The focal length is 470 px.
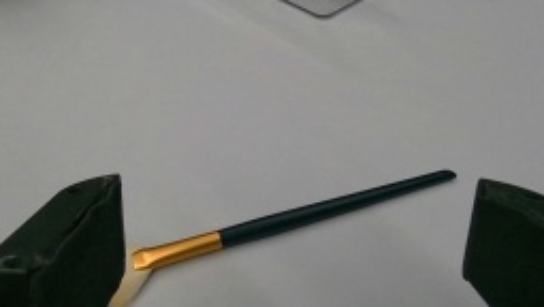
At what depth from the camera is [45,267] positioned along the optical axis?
0.209ft

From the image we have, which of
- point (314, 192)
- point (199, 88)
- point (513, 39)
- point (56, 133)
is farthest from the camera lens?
point (513, 39)

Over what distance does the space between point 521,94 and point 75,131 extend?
237mm

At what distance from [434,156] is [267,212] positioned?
0.276ft

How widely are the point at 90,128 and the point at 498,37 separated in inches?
9.71

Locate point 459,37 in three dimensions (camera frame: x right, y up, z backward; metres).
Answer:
(0.115, 0.072, -0.293)

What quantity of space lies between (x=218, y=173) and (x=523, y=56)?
19.4 cm

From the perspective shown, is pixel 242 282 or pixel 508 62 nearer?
pixel 242 282

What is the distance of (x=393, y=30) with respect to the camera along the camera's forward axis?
11.82 inches

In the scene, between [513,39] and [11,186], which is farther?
[513,39]

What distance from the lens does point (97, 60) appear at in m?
0.28

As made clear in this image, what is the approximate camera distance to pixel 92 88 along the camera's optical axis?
265 mm

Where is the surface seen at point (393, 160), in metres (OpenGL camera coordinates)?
(0.057, -0.004, -0.220)

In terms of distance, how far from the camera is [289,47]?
11.36 inches

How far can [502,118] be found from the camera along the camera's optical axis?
0.24 metres

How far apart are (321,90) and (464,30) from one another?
11.0 centimetres

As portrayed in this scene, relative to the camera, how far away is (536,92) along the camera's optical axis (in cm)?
25.4

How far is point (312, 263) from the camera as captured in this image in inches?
7.17

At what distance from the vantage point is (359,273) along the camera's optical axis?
0.18 metres

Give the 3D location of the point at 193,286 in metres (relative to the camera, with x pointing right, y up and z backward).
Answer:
(-0.030, -0.051, -0.175)

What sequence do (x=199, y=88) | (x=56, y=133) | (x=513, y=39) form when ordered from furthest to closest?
(x=513, y=39)
(x=199, y=88)
(x=56, y=133)

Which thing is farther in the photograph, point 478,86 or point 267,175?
point 478,86

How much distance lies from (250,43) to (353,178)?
0.12 meters
